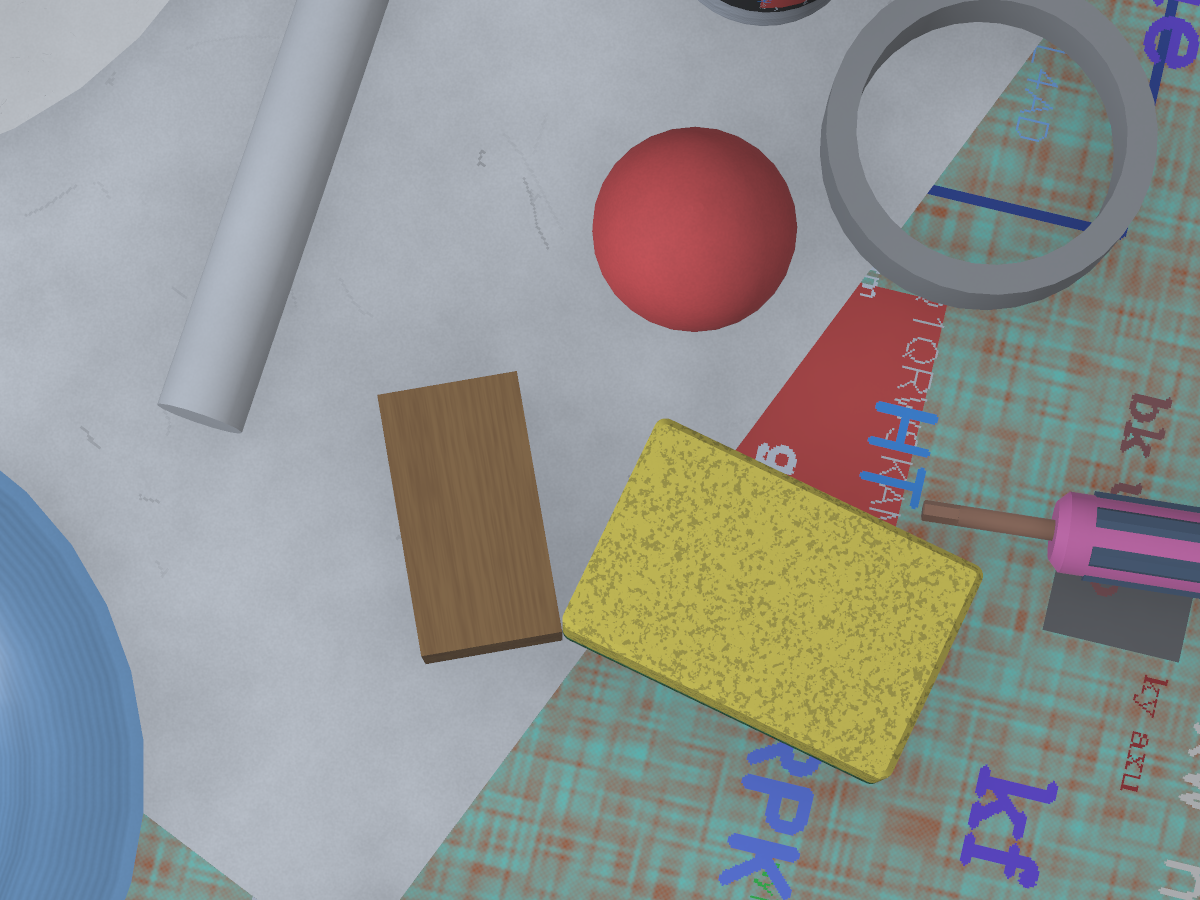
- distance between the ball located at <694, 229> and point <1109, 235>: 0.12 m
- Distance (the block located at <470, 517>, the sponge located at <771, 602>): 0.09 m
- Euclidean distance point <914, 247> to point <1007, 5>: 0.08 m
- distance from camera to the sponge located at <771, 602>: 0.91 m
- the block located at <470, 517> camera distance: 0.92 m
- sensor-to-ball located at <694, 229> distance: 0.90 m
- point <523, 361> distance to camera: 0.96 m
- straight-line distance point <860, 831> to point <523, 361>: 0.16 m
